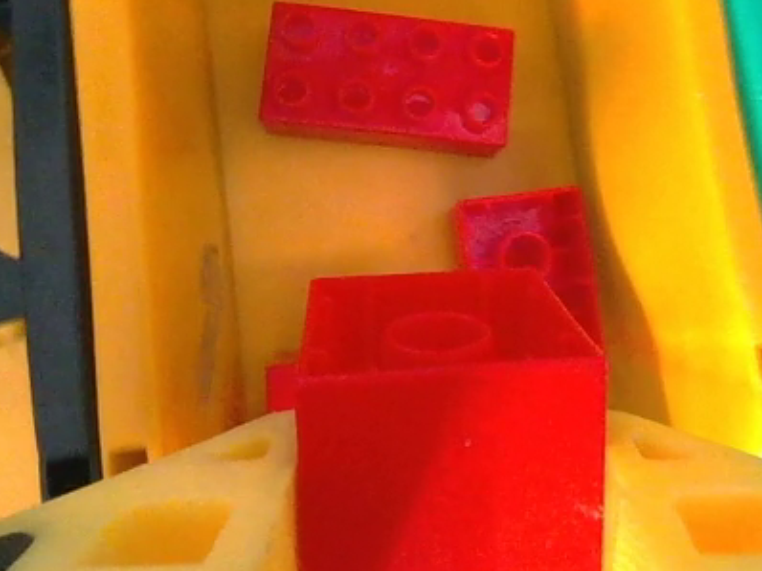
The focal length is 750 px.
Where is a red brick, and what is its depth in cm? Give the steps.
Location: (448, 422)
Edges: (297, 449), (604, 449)
Size in pixels = 604 - 297 = 307 px
True size ~ 3.0 cm
Distance from the camera = focal length * true size / size in pixels = 750 * 3.0 / 307 = 7.3 cm
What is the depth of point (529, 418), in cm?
7.2
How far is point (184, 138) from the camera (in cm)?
16.3
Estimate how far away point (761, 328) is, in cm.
13.7
